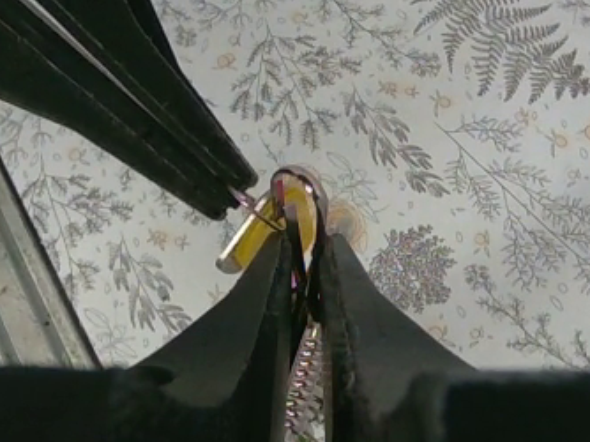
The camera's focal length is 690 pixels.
Which is further off, pixel (511,52) or pixel (4,46)?
pixel (511,52)
Depth reading at pixel (442,186)? Report lengths in meters. A rough figure will do.
0.49 meters
Next, the distance between pixel (435,269) and pixel (364,207). Report lengths in meters. A rough figure will do.
0.06 meters
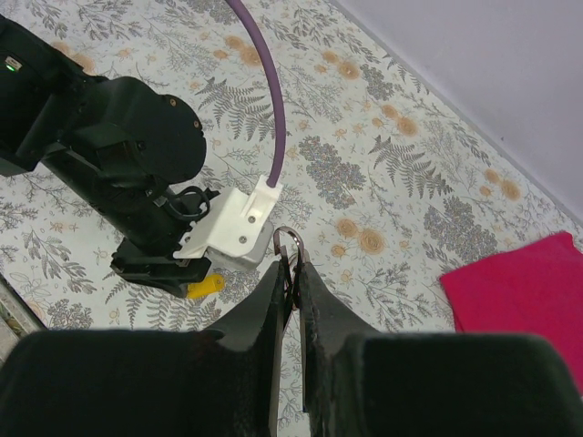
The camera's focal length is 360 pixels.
Which is further off, pixel (37,57) or pixel (339,199)?
pixel (339,199)
Depth reading at pixel (175,49)? Report lengths in meters. A rough figure will do.
0.56 meters
Next, the distance between pixel (108,360) and pixel (164,265). Report lengths in meters. A rough figure will do.
0.31 meters
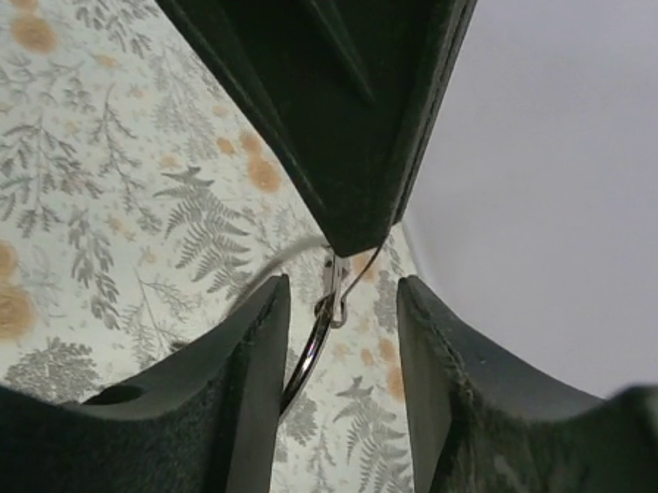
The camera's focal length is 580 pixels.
Which is further off, pixel (414,272) or pixel (306,77)?
pixel (414,272)
Depth reading at pixel (232,82)? Report lengths in meters. A rough figure will do.
0.11 meters
Next, the distance between pixel (564,119) and pixel (232,82). Report lengths in meters. A rough figure will do.
0.66 meters
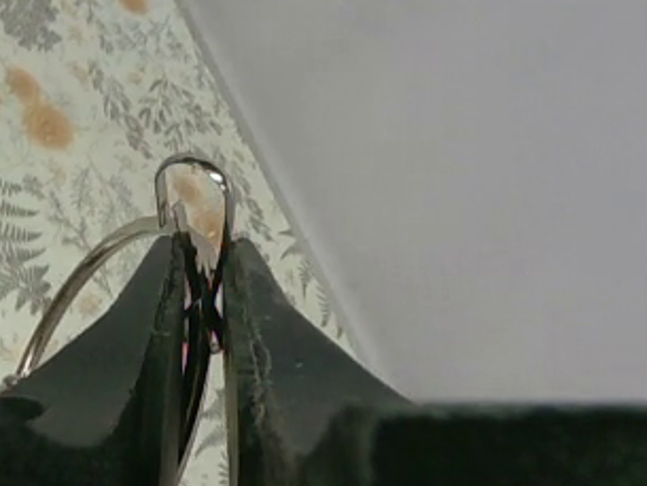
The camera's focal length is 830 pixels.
Which is further off, pixel (385,62) or pixel (611,436)?
pixel (385,62)
Depth reading at pixel (637,395)? Report lengths in meters. A rough figure will do.
0.70 meters
Next, the distance between pixel (488,143) and pixel (153,115). Report lengths in meters. A rough figure will do.
0.30 meters
